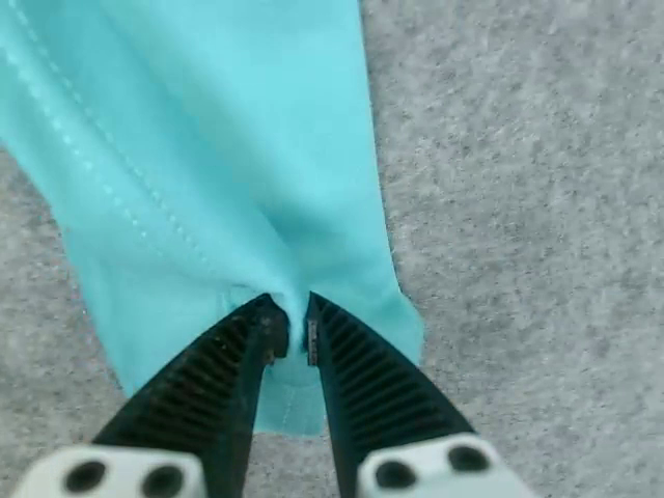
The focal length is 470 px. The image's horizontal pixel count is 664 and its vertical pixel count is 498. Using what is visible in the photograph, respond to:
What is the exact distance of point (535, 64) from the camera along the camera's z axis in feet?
0.53

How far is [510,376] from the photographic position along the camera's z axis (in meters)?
0.22

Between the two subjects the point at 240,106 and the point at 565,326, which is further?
the point at 565,326

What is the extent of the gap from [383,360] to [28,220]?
0.13 m

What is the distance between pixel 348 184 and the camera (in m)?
0.16

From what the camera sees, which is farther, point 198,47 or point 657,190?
point 657,190

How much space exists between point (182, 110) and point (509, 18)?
110 millimetres

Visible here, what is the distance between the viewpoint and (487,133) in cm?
16.8

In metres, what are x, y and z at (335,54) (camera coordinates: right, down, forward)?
(0.003, -0.058, 0.148)

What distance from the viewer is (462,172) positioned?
172mm

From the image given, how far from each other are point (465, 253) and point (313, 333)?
3.48 inches

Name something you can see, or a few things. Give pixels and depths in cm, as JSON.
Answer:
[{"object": "teal shirt", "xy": [209, 156], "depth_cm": 15.3}]

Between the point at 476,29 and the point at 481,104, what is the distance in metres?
0.02

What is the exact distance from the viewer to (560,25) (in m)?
0.16

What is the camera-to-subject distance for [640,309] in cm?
21.5

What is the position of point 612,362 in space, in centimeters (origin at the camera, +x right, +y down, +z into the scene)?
(13.6, 5.7, 22.4)

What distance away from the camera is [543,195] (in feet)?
0.60
